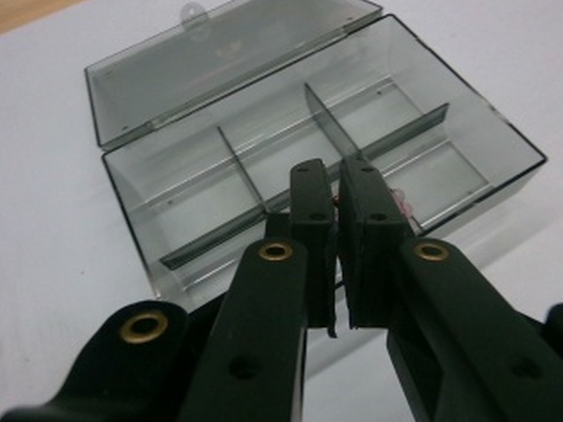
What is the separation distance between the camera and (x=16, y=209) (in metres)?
0.252

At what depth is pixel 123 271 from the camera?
22.2 cm

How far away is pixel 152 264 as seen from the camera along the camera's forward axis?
190mm

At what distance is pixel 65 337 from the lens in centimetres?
21.0

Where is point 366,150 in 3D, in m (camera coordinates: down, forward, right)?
(-0.034, 0.211, 0.047)

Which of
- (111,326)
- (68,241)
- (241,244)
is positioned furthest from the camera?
(68,241)

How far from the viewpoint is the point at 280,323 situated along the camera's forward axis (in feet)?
0.193

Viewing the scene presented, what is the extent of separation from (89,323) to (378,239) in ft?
0.613

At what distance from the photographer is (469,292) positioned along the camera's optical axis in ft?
0.209

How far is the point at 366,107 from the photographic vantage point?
9.68 inches

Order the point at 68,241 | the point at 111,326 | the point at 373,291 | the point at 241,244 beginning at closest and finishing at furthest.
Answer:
the point at 111,326 → the point at 373,291 → the point at 241,244 → the point at 68,241

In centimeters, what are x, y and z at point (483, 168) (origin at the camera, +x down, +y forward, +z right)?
(-2.4, 21.0, 11.4)

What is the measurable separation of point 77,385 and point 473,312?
2.29 inches

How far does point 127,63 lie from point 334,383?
264 mm

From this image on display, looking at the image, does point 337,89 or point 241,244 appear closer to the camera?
point 241,244

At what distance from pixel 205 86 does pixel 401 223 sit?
22.9 centimetres

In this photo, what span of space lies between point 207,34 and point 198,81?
46 millimetres

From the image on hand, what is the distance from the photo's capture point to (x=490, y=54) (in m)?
0.254

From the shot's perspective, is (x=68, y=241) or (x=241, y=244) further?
(x=68, y=241)

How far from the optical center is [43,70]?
309 millimetres

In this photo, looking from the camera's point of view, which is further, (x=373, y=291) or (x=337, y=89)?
(x=337, y=89)

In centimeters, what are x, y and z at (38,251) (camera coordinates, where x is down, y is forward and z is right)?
(2.4, 23.6, -14.4)

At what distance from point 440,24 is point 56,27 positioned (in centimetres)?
31.0
